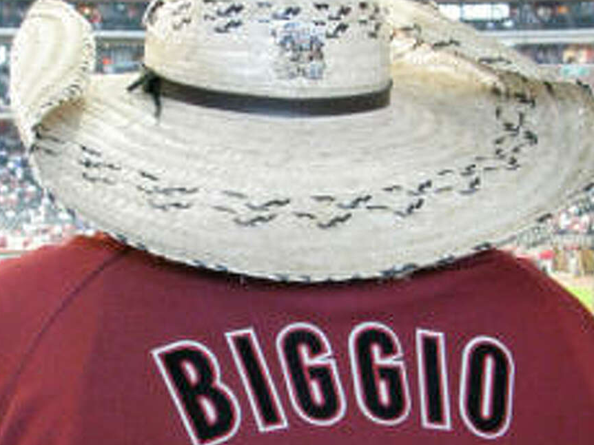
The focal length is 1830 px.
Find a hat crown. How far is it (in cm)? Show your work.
Pixel: (269, 14)
Edge pixels: (151, 2), (386, 27)
Size in the image = √((386 − 151)² + (27 − 2)²) = 236 px
Physical size ≈ 17.0 cm
Depth = focal length × physical size / size in the image = 1830 × 17.0 / 236 = 131.8 cm
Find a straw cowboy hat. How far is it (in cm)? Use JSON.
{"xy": [300, 117], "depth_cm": 130.4}
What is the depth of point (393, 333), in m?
1.213
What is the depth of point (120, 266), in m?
1.232
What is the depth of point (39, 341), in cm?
119.2
